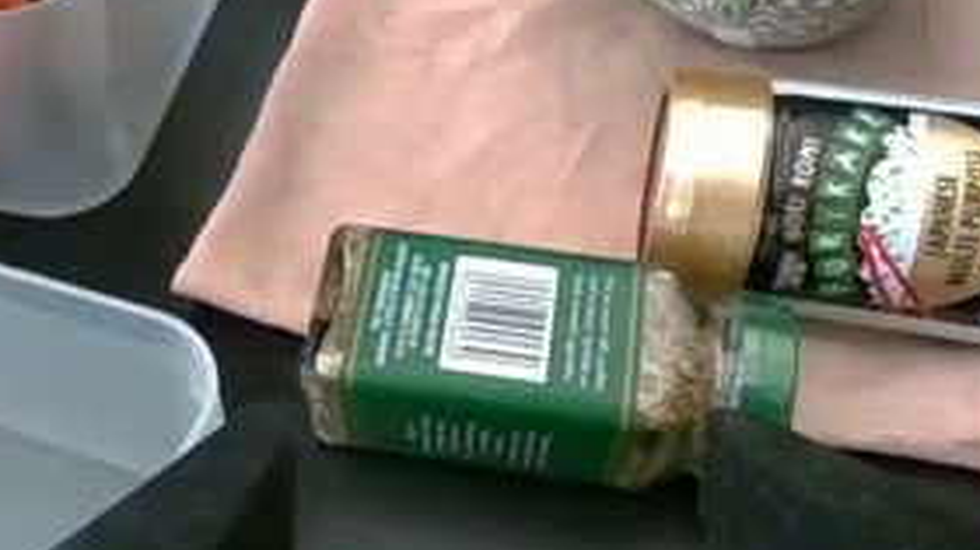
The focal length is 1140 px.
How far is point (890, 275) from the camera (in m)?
0.26
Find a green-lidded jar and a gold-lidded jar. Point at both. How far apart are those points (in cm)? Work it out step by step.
Green-lidded jar: pixel (502, 355), depth ~ 24.9 cm
Gold-lidded jar: pixel (712, 127), depth ~ 27.3 cm
Difference across the image ~ 7.5 cm
Depth difference = 27.3 - 24.9 = 2.4 cm
Distance = sqrt(difference across the image**2 + depth difference**2) = sqrt(7.5**2 + 2.4**2) = 7.9 cm
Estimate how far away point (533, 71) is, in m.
0.36
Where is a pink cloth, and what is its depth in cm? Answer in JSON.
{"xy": [463, 103], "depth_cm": 35.3}
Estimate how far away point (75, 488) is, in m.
0.28
